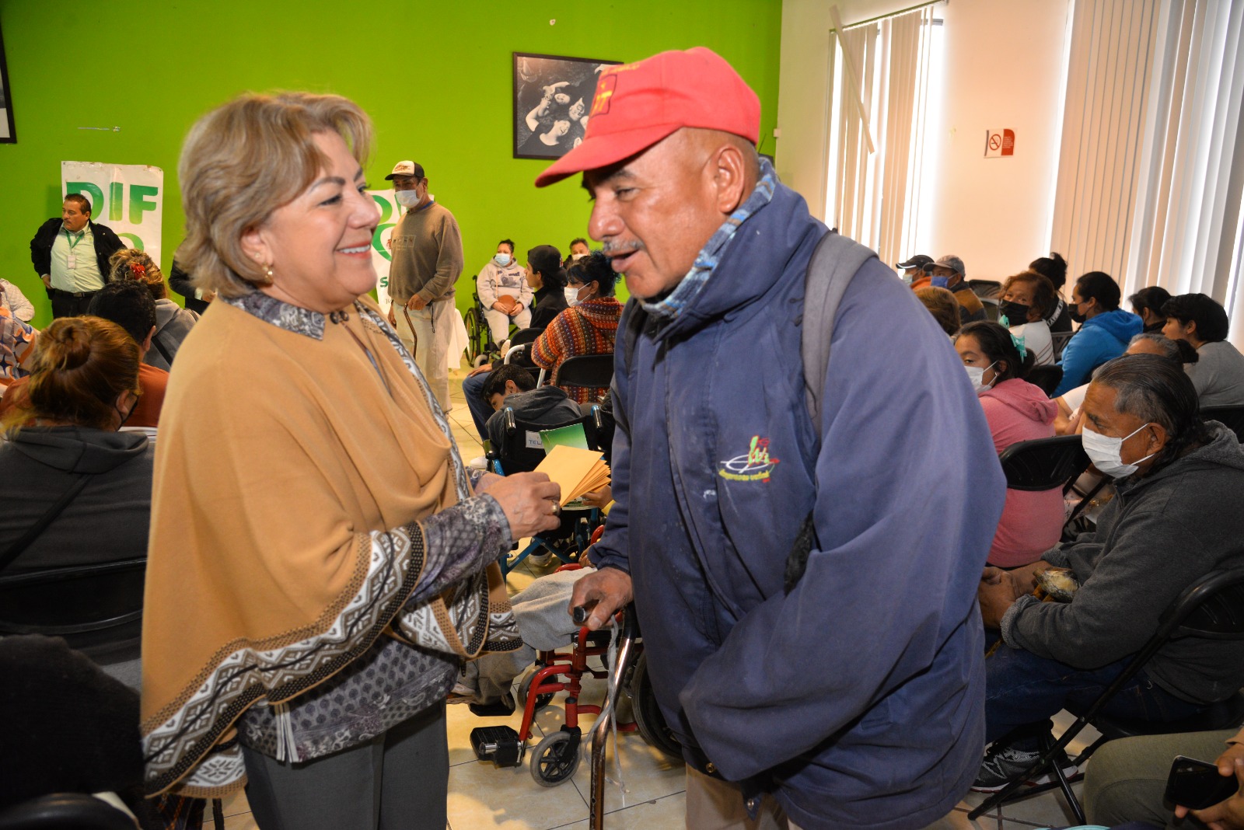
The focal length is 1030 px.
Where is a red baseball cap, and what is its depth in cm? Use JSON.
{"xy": [658, 108], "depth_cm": 128.2}
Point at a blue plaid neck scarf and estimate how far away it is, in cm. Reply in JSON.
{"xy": [715, 249], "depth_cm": 130.1}
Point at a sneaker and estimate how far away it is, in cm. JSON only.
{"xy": [1014, 768], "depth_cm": 233.2}
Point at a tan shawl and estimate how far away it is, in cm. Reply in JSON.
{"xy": [288, 531], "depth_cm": 127.2}
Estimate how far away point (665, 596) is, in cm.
144.4
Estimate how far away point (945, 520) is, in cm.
117.5
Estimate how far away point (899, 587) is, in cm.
117.0
